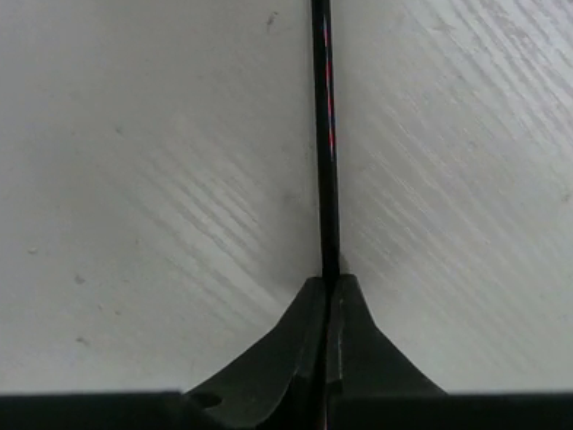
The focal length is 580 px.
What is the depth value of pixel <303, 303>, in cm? 12.1 centimeters
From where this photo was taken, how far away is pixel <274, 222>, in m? 0.147 meters
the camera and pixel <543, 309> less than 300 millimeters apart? yes
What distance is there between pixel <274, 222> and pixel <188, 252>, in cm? 2.4 centimeters
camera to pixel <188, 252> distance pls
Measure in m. 0.153 meters
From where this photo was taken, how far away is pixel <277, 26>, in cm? 12.7 centimeters
